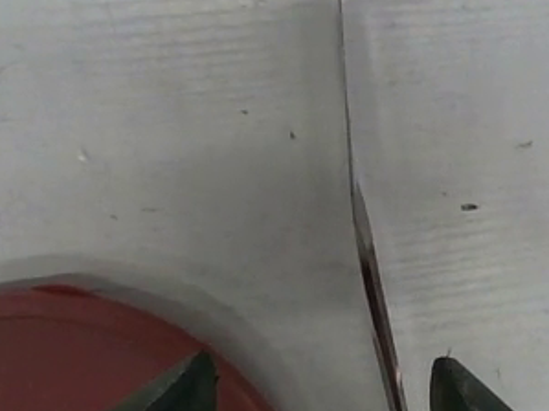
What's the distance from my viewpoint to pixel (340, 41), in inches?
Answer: 7.3 in
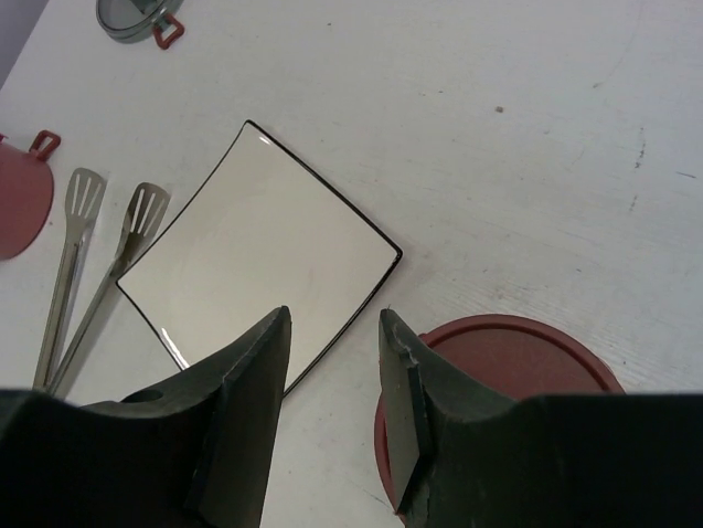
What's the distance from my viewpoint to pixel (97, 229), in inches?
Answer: 19.7 in
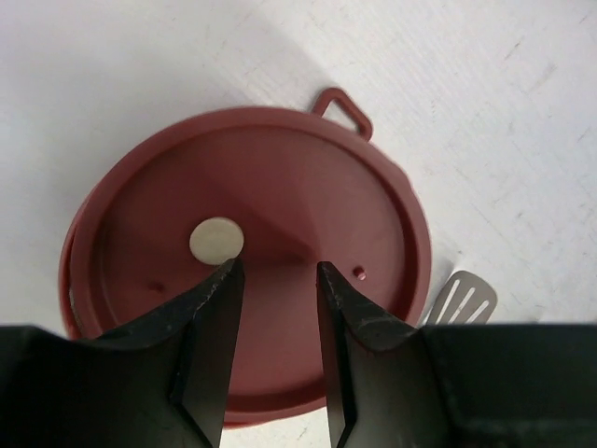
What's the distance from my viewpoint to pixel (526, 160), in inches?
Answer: 9.9 in
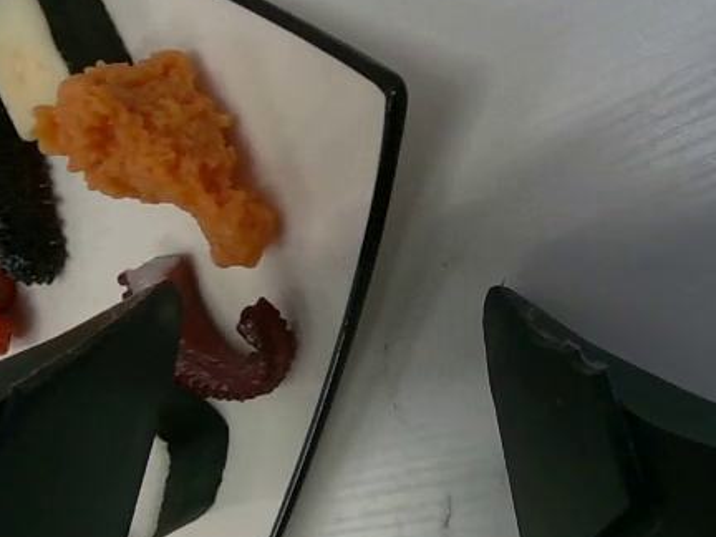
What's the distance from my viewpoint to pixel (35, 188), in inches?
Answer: 9.2 in
